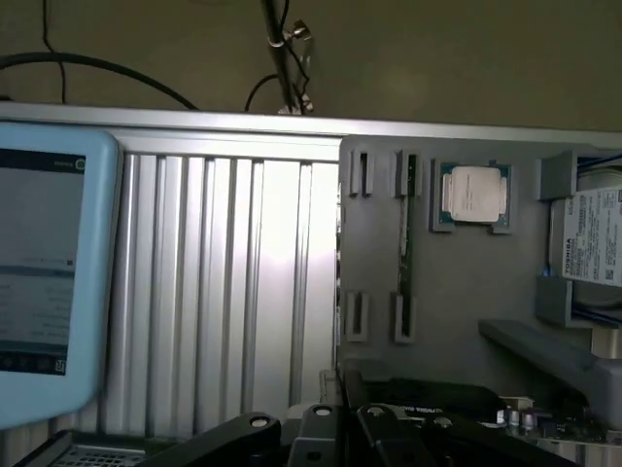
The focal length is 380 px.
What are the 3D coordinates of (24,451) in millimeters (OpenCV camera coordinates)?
(-237, 177, 314)

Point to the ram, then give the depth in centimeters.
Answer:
(404, 229), 30.0 centimeters

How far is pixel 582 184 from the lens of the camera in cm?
26.6

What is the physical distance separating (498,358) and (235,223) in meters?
0.240

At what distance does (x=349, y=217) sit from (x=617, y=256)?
176 millimetres

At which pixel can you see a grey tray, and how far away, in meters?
(458, 293), 0.307 meters

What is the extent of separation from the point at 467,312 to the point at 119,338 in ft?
0.937

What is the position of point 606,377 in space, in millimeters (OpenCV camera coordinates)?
(136, 64, 173)

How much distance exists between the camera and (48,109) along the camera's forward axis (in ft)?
1.018

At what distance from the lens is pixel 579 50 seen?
117.5cm

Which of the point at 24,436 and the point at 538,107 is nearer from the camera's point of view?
the point at 24,436

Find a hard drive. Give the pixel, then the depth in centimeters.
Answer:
(595,239), 25.0 centimeters

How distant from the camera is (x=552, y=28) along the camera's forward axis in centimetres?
117.5

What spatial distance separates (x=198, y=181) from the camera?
31.4 centimetres

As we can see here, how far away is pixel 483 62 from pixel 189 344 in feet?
4.075

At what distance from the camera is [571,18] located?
3.857ft

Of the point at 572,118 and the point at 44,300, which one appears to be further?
the point at 572,118

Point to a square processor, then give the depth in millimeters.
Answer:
[473, 194], 293 millimeters

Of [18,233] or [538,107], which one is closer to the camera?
[18,233]

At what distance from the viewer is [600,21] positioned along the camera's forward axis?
117.6cm

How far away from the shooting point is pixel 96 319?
282 millimetres

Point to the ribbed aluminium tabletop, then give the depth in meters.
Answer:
(224, 283), 0.314 meters

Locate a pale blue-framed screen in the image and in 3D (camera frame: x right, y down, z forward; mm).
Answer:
(49, 272), at (-196, 26, 283)
